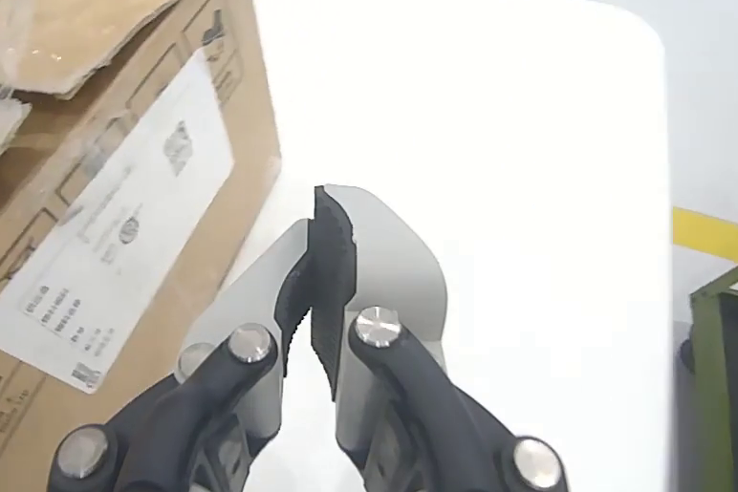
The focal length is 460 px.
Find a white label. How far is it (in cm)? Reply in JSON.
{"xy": [71, 308], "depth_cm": 15.9}
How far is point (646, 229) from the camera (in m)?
0.289
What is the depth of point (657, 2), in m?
1.334
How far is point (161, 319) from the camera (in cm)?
21.5
